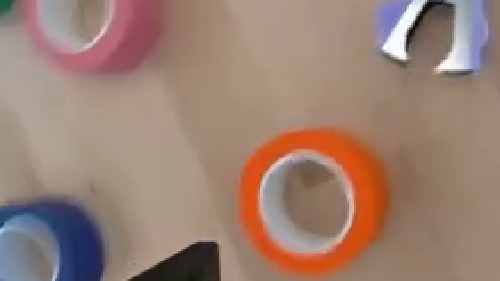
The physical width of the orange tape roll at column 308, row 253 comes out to 6.2 cm.
